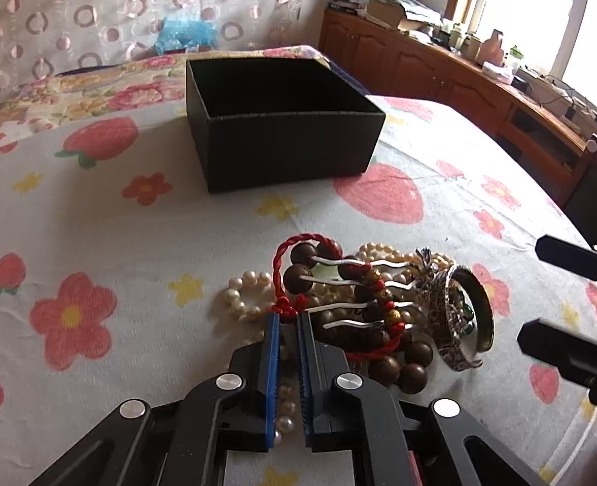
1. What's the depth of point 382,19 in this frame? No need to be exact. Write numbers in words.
one hundred forty-four centimetres
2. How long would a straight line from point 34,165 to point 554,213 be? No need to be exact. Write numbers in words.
fifty-six centimetres
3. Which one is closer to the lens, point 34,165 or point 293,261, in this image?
point 293,261
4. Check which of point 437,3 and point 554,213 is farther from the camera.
point 437,3
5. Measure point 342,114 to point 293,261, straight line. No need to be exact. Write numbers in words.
eleven centimetres
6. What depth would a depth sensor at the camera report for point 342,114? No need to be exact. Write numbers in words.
nineteen centimetres
